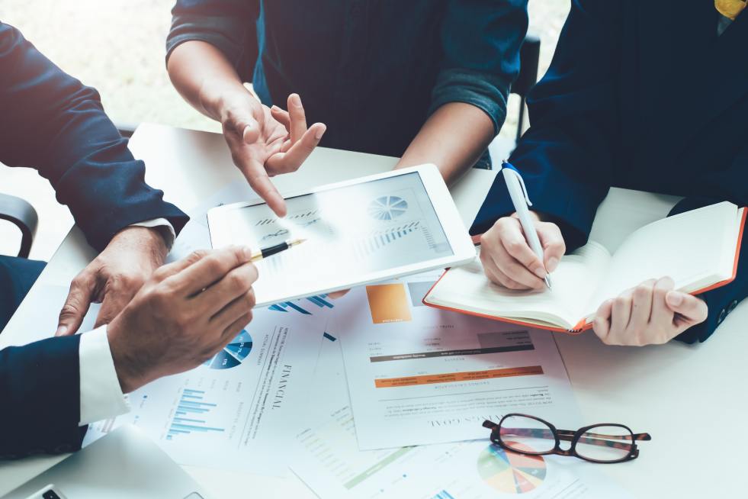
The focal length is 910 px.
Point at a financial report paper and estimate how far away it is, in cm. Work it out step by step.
Pixel: (232, 397)
Edges: (84, 442), (326, 321)
Apparent span = √((326 − 84)² + (442 − 321)²) = 271 px
Real span ≈ 23.6 cm
Distance = focal length × real span ÷ apparent span = 910 × 23.6 ÷ 271 = 79.2 cm
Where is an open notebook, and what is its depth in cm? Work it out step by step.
Pixel: (606, 273)
Edges: (425, 303), (741, 236)
Apparent span = √((741 − 425)² + (303 − 236)²) = 323 px
Real span ≈ 29.9 cm
Distance = focal length × real span ÷ apparent span = 910 × 29.9 ÷ 323 = 84.2 cm
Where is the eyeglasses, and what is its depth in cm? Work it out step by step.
Pixel: (581, 439)
Edges: (483, 426), (650, 439)
Apparent span = √((650 − 483)² + (439 − 426)²) = 168 px
Real span ≈ 14.1 cm
Distance = focal length × real span ÷ apparent span = 910 × 14.1 ÷ 168 = 76.4 cm
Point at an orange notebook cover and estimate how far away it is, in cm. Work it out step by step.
Pixel: (584, 323)
Edges: (426, 305), (737, 262)
Apparent span = √((737 − 426)² + (305 − 262)²) = 314 px
Real span ≈ 27.7 cm
Distance = focal length × real span ÷ apparent span = 910 × 27.7 ÷ 314 = 80.3 cm
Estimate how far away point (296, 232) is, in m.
0.88
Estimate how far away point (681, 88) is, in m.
0.97
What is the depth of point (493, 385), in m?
0.81
